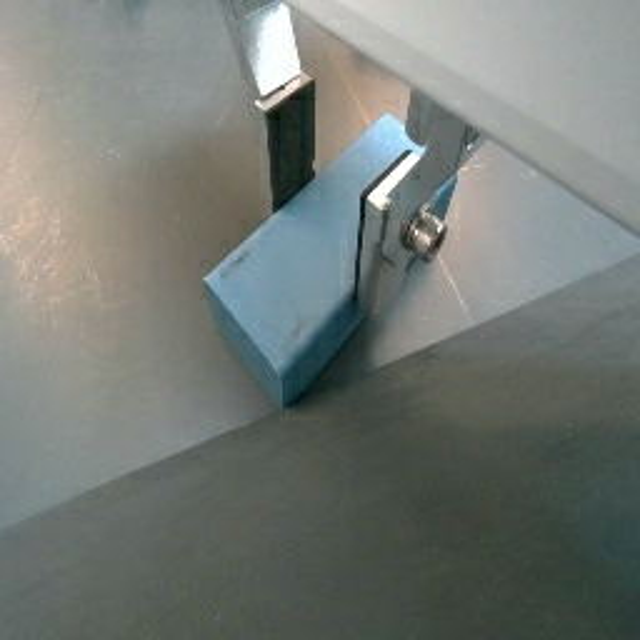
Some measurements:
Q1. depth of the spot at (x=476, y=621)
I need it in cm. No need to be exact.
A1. Estimated at 5 centimeters.

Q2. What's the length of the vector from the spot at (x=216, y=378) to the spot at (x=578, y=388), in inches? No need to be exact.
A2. It comes to 4 inches.

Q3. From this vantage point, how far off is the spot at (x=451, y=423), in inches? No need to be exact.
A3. That's 4 inches.

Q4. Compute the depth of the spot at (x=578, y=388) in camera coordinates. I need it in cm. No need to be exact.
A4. It's roughly 9 centimeters from the lens.

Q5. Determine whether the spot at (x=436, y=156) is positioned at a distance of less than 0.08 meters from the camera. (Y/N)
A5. N

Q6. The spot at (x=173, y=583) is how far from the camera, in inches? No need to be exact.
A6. 3 inches, roughly.

